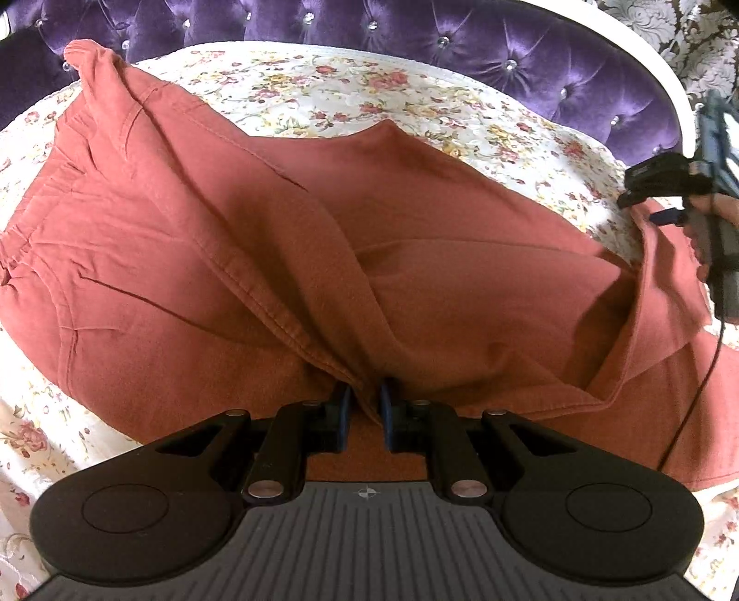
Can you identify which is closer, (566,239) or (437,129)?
(566,239)

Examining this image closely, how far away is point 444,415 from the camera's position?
0.298ft

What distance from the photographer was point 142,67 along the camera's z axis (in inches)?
12.16

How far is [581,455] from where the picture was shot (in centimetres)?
6.3

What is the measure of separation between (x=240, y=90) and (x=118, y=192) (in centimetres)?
18.5

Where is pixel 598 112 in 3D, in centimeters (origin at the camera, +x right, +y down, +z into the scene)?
(33.6, -28.6, 35.6)

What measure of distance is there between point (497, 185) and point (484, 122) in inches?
5.91

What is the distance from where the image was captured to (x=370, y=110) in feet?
0.930

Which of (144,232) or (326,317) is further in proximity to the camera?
(144,232)

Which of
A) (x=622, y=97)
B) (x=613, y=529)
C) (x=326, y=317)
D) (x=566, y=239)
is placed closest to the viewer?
(x=613, y=529)

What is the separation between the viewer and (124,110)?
0.141 m

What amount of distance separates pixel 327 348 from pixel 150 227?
12.8 cm

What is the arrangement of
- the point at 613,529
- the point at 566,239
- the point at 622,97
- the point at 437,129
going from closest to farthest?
the point at 613,529 < the point at 566,239 < the point at 437,129 < the point at 622,97

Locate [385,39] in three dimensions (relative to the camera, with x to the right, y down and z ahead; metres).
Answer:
(0.025, -0.366, 0.363)

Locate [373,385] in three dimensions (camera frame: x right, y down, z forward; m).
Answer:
(0.003, 0.031, 0.140)

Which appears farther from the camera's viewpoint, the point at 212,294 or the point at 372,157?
the point at 372,157

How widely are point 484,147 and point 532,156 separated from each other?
0.062 m

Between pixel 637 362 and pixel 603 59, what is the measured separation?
1.443 ft

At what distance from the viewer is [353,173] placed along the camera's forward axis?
0.207 metres

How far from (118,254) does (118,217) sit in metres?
0.030

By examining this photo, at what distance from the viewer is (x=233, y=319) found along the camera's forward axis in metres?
0.153

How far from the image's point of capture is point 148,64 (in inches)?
12.36

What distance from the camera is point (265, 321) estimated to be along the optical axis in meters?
0.145
